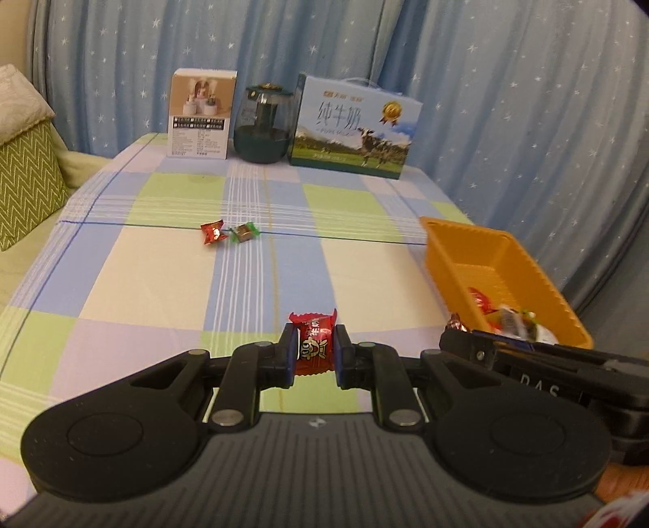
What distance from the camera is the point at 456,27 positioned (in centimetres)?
60.6

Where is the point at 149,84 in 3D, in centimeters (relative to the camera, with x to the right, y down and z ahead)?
(-57.4, -59.2, 80.3)

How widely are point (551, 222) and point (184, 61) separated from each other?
142.8 centimetres

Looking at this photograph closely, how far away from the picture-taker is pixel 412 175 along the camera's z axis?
775 mm

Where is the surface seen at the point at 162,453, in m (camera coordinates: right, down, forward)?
(-0.030, 0.038, 0.045)

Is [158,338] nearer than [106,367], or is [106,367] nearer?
[106,367]

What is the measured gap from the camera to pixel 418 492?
3.8cm

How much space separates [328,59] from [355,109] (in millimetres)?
286

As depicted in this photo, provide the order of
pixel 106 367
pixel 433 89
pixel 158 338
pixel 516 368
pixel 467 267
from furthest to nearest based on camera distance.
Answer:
pixel 433 89 → pixel 467 267 → pixel 158 338 → pixel 106 367 → pixel 516 368

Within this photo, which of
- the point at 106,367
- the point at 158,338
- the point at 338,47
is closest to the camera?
the point at 106,367

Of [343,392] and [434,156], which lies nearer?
[343,392]

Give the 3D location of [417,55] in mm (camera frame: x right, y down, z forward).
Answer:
(272, -547, 657)

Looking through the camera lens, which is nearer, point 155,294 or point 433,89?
point 155,294

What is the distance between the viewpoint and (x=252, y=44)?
72.6 centimetres

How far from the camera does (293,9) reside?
2.142 ft

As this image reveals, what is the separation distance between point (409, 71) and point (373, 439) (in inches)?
34.93

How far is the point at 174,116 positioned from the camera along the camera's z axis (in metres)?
0.522

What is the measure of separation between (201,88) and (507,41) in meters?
0.847

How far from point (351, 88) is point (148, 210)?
17.93 inches

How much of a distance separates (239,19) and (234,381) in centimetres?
96.8

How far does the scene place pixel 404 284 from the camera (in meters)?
0.408

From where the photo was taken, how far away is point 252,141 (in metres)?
0.589

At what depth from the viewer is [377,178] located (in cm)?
69.2
